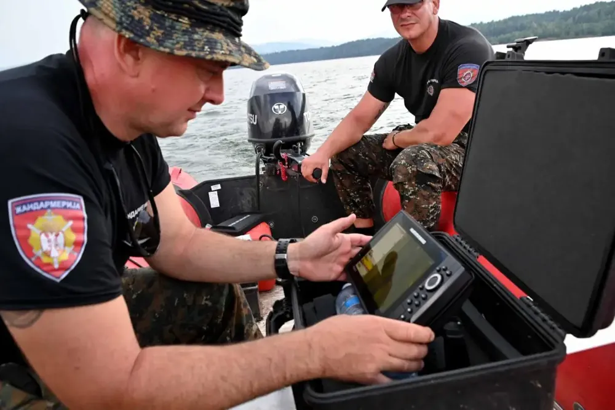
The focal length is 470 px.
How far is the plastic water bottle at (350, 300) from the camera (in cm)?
101.4
